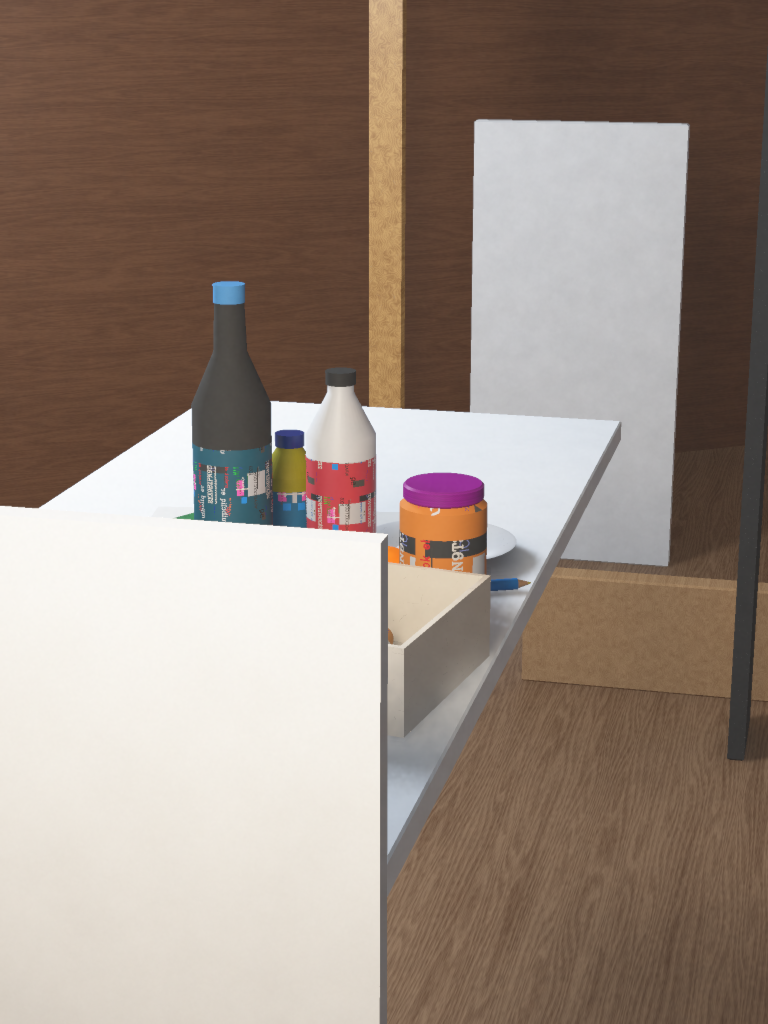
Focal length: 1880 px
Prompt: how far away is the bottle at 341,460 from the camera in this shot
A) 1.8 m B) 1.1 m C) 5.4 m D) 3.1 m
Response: A

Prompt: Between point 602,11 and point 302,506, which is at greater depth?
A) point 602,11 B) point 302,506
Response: A

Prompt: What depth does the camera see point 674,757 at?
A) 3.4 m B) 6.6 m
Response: A

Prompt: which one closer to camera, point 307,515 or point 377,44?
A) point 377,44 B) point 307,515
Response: B

